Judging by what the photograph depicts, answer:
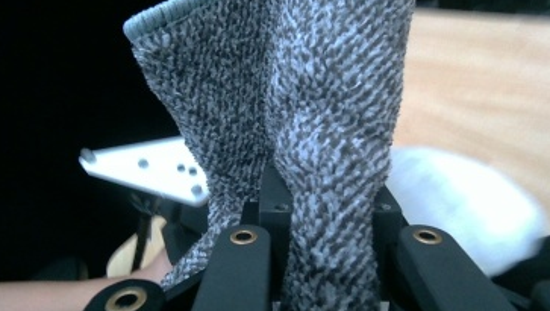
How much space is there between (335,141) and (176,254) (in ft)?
0.486

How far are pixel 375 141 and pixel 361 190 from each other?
12 millimetres

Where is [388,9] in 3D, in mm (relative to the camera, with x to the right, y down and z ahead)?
(26, -33, 75)

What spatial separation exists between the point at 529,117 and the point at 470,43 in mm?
148

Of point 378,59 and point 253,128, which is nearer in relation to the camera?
point 378,59

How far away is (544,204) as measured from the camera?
236 mm

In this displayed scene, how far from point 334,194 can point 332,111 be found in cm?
2.0

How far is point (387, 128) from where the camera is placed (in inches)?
3.09

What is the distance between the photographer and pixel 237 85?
10.0 centimetres

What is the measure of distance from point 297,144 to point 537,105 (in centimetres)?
32.0

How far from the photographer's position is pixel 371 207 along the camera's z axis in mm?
76

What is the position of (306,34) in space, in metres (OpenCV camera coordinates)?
(0.008, -0.029, 0.079)

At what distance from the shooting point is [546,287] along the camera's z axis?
5.6 centimetres

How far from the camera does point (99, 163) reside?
171mm

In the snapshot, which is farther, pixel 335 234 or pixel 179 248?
pixel 179 248

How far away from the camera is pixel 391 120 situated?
7.9 centimetres

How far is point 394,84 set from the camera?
3.07 inches

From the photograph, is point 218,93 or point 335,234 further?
point 218,93

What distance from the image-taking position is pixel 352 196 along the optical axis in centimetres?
7.4

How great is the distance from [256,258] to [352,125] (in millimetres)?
37

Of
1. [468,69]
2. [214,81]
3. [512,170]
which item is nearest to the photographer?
[214,81]

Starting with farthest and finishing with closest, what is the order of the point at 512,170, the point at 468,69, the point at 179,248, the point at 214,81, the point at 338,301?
the point at 468,69 > the point at 512,170 > the point at 179,248 > the point at 214,81 > the point at 338,301

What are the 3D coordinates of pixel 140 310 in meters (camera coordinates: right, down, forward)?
(-0.023, 0.026, 0.056)
